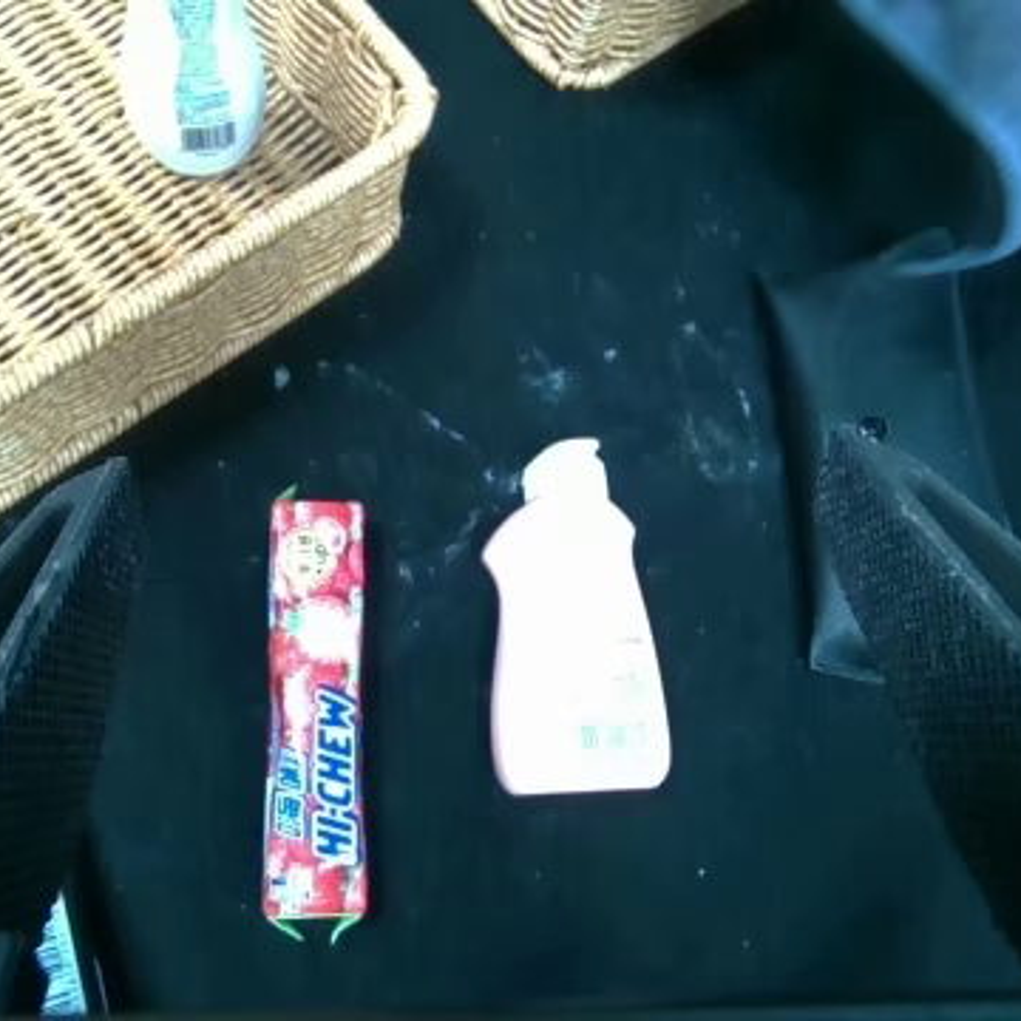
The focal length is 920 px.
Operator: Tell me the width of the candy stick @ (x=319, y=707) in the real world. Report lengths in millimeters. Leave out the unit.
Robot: 27
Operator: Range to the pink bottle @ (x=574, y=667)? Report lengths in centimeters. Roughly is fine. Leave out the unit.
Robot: 28
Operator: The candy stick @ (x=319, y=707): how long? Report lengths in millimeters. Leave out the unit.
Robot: 125
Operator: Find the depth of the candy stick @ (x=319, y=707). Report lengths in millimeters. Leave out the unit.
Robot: 277
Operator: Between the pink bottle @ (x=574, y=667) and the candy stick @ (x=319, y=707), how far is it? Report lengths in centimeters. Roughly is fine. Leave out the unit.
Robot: 8
